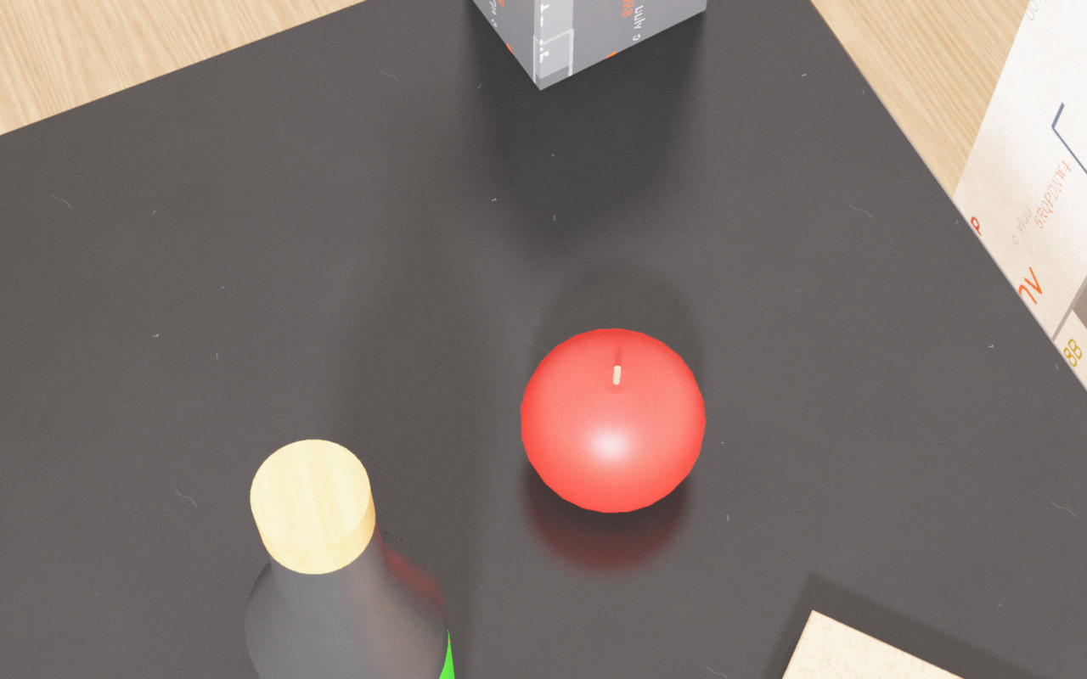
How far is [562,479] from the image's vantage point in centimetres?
64.6

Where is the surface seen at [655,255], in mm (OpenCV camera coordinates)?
(48, -36, 740)

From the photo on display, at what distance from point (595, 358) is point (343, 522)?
226 millimetres

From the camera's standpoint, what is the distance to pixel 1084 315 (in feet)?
3.999

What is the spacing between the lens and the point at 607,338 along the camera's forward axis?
2.139 feet

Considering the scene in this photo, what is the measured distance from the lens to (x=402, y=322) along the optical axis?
2.372 ft

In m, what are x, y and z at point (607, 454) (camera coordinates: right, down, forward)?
(0.023, 0.042, 0.633)

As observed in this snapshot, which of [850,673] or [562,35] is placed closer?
[850,673]

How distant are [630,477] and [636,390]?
0.106ft

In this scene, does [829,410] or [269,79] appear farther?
[269,79]

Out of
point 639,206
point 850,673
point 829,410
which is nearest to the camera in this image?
point 850,673

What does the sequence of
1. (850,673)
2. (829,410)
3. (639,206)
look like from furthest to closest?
(639,206)
(829,410)
(850,673)

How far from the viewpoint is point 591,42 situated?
77.1 centimetres

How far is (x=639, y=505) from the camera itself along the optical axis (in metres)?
0.653

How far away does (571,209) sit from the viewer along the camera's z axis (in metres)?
0.750

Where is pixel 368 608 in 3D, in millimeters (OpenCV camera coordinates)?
(-48, 74, 477)

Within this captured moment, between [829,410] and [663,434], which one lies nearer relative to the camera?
[663,434]

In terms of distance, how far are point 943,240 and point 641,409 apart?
188mm

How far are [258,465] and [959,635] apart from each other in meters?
0.281

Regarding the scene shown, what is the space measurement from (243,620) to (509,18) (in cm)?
29.1

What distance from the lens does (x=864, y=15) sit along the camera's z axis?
1.879m

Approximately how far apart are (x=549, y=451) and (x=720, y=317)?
0.121 meters

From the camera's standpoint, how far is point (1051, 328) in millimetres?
1270
